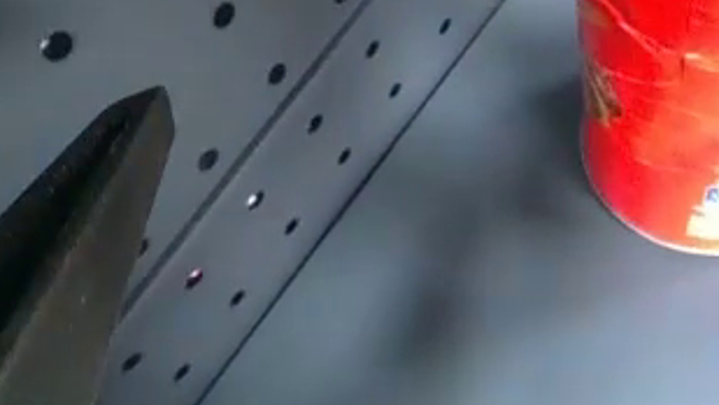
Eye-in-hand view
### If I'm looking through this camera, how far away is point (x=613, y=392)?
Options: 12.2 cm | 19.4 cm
19.4 cm

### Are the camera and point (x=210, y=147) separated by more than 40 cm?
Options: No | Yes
No

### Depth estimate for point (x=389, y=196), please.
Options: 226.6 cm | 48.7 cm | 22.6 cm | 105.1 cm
22.6 cm

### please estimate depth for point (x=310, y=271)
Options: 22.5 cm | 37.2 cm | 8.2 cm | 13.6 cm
22.5 cm

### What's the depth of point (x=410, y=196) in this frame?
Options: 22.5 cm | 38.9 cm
22.5 cm

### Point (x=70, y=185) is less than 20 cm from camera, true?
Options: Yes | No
Yes

